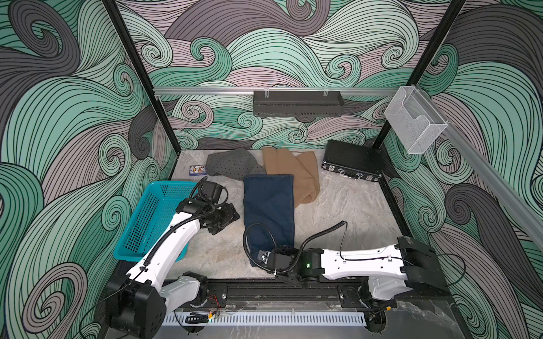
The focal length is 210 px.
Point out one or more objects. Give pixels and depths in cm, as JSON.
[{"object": "small playing card box", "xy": [194, 170], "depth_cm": 111.5}]
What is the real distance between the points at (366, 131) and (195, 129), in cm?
97.9
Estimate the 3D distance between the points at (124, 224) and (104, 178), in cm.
21.1
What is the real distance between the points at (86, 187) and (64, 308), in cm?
33.9
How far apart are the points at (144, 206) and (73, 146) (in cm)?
38.7
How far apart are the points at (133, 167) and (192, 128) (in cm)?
39.4
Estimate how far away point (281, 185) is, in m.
1.021
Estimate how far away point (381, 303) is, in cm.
64.1
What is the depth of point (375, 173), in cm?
104.9
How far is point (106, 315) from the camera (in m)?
0.399
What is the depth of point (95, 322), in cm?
67.3
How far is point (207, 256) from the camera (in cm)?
84.5
